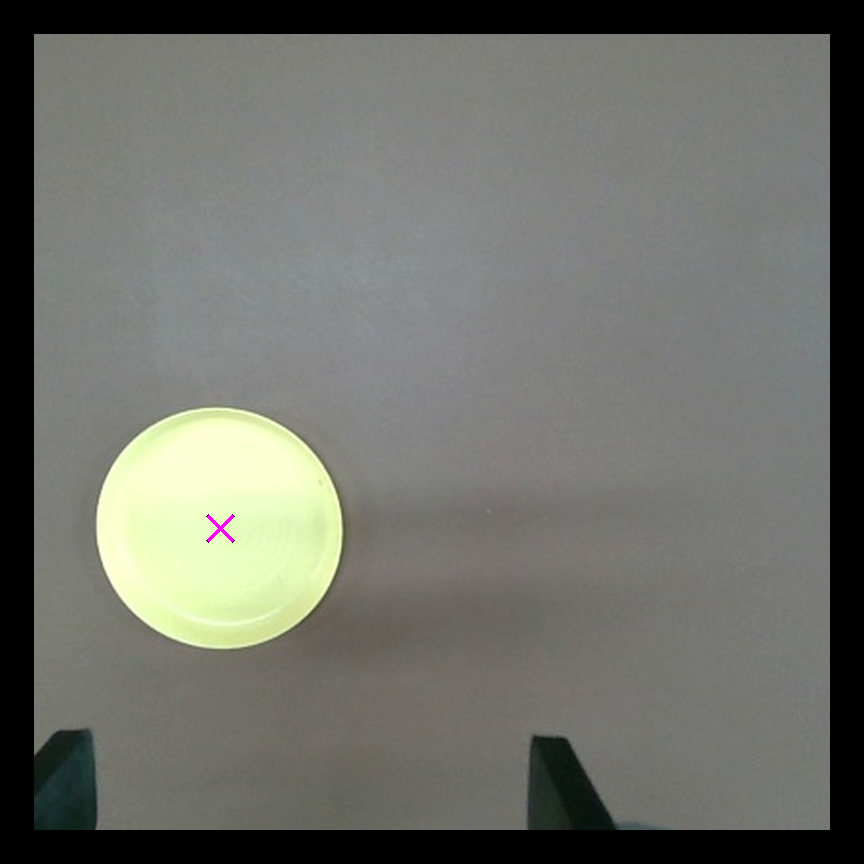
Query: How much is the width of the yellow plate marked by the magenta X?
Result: 186 millimeters
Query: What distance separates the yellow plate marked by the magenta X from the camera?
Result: 569 millimeters
